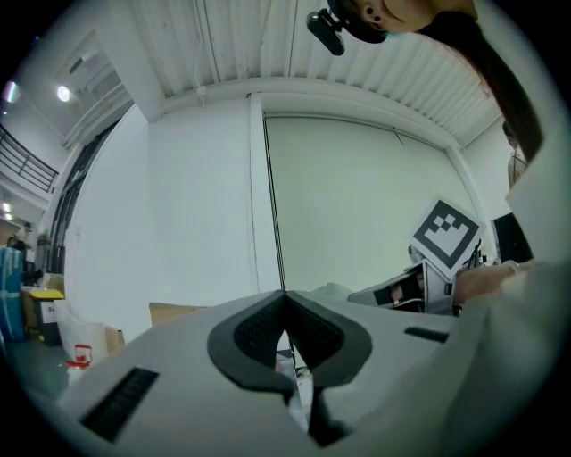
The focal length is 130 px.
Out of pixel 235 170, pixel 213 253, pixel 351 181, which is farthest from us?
pixel 351 181

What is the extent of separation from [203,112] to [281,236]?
137.6 cm

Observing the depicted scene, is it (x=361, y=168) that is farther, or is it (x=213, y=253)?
(x=361, y=168)

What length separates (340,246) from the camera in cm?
88.5

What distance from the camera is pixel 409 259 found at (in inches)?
36.29

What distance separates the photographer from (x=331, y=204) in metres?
0.974

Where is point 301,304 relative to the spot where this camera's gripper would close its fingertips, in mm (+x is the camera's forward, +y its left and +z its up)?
(-27, -3, 1)

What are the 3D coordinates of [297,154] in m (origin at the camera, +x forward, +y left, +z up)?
(1.092, -0.108, 0.633)

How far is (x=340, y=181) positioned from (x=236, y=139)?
0.867 m

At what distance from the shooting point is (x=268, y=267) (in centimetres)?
57.2

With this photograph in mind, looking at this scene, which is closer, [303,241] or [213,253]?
[213,253]

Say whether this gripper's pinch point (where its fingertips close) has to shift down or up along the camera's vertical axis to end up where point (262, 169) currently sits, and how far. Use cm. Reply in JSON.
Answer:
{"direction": "up", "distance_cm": 38.5}

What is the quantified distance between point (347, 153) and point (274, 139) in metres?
0.719

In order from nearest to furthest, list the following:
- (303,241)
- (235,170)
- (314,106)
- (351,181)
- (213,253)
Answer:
(213,253) < (235,170) < (303,241) < (351,181) < (314,106)

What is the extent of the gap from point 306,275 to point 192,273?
2.093 feet

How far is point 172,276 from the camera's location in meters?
0.539

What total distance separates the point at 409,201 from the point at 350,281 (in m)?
1.098

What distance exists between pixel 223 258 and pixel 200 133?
3.299 feet

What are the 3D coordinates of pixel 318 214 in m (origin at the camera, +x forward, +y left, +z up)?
(0.939, -0.234, 0.089)

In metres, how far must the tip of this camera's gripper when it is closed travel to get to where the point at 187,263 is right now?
0.680

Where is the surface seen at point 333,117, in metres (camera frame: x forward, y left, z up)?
(1.290, -0.571, 1.308)

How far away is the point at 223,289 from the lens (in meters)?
0.549

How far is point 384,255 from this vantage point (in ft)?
2.963

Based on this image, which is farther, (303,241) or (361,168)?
(361,168)

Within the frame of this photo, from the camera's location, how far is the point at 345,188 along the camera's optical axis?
3.379 feet

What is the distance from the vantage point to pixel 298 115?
1240 mm

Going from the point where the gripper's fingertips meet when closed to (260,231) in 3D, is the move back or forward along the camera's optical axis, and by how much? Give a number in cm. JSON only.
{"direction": "forward", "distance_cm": 50.8}
